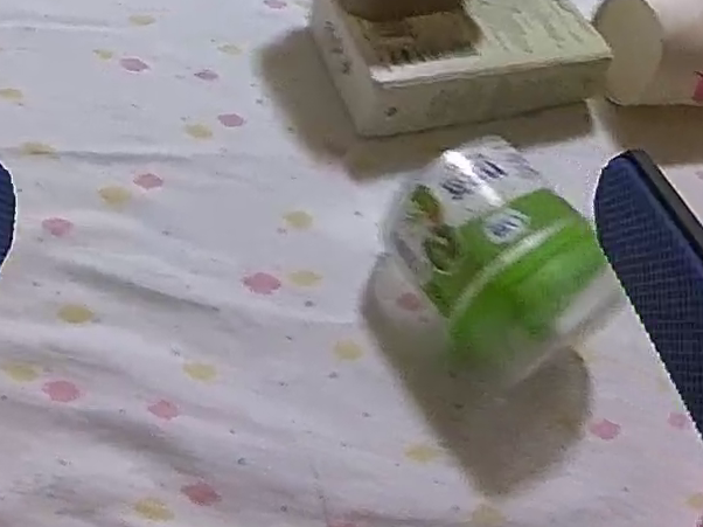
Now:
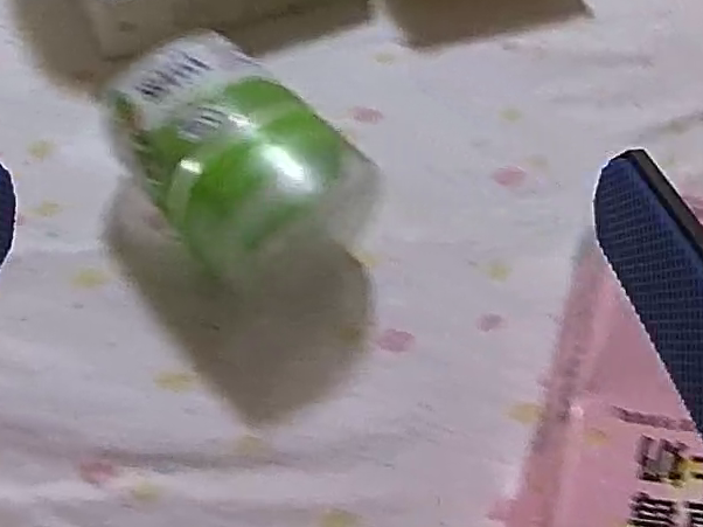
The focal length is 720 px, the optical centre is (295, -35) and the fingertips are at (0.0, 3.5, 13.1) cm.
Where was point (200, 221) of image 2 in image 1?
[486, 316]
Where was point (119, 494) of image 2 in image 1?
out of view
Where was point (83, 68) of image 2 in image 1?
[336, 142]
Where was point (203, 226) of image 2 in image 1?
[488, 321]
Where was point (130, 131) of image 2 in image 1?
[428, 223]
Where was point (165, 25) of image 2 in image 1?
[422, 114]
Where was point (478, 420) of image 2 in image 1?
[663, 504]
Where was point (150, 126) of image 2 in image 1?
[450, 221]
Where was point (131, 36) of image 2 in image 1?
[391, 120]
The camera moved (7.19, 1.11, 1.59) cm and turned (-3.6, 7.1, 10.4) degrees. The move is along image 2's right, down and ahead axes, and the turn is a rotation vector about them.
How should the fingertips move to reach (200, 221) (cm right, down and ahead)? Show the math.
Same point in image 1: (486, 316)
Lens distortion: too large to triangulate
Depth by eye ≈ 17.4 cm
Right of the camera ≈ -2.4 cm
Down from the camera ≈ 6.5 cm
Offset = (right, down, depth) − fingertips = (-2.4, 6.5, 17.4) − (0.0, 3.5, 13.1) = (-2.4, 3.0, 4.3) cm
Would the fingertips close on that exact spot? no
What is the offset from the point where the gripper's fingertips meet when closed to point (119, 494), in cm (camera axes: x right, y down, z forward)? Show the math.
Same point in image 1: out of view, so can't triangulate
Depth by eye ≈ 14.1 cm
Right of the camera ≈ -4.4 cm
Down from the camera ≈ 13.3 cm
Offset = (right, down, depth) − fingertips = (-4.4, 13.3, 14.1) − (0.0, 3.5, 13.1) = (-4.4, 9.8, 1.0) cm
Would the fingertips close on that exact spot? no
